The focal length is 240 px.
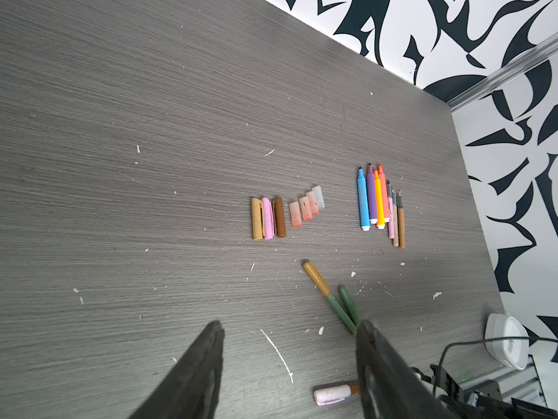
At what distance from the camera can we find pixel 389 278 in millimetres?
460

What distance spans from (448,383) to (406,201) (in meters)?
0.334

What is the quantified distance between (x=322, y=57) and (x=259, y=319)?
518 millimetres

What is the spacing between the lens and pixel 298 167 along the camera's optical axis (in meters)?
0.424

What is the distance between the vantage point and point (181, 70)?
0.366 m

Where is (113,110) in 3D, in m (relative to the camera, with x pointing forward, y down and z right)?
(0.309, -0.117, -0.209)

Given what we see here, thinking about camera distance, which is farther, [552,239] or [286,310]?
[552,239]

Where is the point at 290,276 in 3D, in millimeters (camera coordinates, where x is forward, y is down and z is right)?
(367, 92, 19)

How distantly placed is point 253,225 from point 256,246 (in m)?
0.029

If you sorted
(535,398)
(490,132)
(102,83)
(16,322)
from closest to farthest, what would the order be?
(16,322), (102,83), (535,398), (490,132)

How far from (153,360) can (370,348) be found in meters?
0.274

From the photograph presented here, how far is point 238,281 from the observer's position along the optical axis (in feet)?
1.085

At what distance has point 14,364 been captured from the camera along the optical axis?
0.228m

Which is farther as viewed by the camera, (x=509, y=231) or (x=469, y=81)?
(x=469, y=81)

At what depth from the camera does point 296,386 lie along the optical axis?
13.12 inches

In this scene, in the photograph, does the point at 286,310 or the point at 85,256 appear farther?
the point at 286,310

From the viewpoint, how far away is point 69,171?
276 millimetres

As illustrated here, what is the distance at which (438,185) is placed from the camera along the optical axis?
625 millimetres

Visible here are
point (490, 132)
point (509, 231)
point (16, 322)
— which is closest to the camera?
point (16, 322)

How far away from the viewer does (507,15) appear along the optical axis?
1.821 ft

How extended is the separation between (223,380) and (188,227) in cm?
17.4

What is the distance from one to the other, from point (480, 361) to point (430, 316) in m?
0.175

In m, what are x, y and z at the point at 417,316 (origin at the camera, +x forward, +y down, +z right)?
(0.469, 0.192, 0.268)
